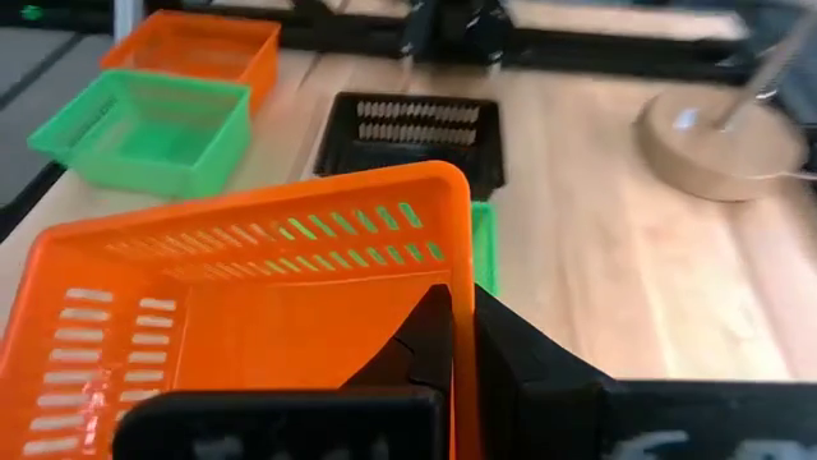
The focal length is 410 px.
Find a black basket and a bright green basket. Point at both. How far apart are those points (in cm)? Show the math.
Black basket: at (389, 129), depth ≈ 41.1 cm
Bright green basket: at (148, 133), depth ≈ 42.3 cm
Gap across the image ≈ 25.1 cm
Depth gap = 42.3 - 41.1 = 1.2 cm
Distance = sqrt(gap across the image^2 + depth gap^2) = sqrt(25.1^2 + 1.2^2) = 25.1 cm
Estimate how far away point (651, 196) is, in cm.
39.1
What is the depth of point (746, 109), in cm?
41.9
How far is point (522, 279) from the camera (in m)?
0.335
